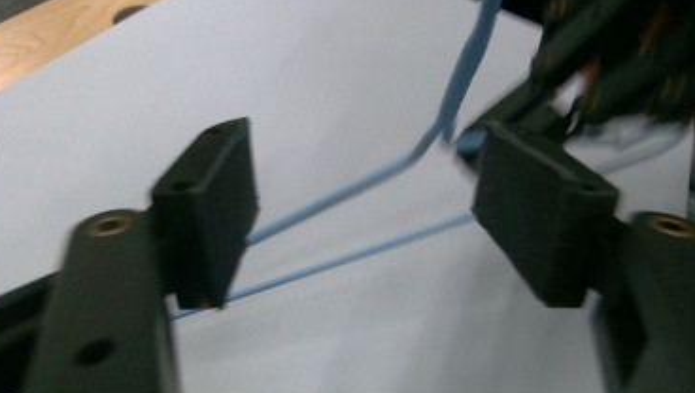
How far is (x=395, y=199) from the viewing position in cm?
29.5

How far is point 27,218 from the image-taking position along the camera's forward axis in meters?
0.254

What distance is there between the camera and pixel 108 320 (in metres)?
0.055

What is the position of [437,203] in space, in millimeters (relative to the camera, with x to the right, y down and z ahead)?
(65, 5, 298)

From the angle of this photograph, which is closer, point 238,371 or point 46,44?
point 238,371

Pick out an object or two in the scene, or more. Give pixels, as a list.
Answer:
- hanger (350, 256)

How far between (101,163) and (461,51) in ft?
1.040

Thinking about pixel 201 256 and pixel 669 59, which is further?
pixel 669 59

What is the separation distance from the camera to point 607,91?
14.6cm

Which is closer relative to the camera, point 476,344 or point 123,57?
point 476,344

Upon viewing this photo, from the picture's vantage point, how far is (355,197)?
291mm

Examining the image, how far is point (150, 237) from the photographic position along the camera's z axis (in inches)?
2.88

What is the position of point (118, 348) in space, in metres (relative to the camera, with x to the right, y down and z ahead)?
(-0.029, 0.019, 0.051)

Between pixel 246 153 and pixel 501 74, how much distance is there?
13.53 inches

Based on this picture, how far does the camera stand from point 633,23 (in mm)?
154

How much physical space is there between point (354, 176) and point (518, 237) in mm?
211

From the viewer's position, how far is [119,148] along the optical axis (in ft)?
0.950

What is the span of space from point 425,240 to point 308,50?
205mm
